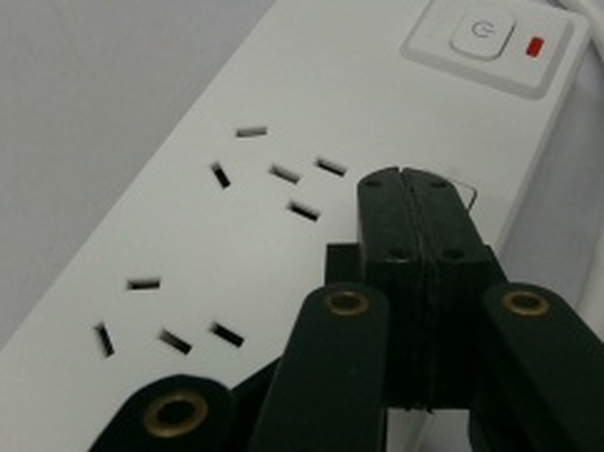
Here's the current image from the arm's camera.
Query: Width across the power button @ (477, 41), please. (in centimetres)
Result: 1.3 cm
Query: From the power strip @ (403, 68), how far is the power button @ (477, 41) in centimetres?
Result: 2.1 cm
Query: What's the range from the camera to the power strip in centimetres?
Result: 14.2 cm
